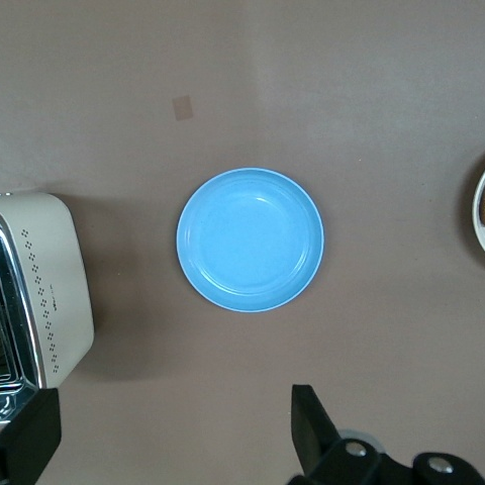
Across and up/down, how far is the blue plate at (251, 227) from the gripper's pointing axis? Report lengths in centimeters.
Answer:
7.6 right, 5.5 up
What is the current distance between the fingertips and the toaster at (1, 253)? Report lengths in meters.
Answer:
0.302
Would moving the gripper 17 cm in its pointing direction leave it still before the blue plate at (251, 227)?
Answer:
Yes.
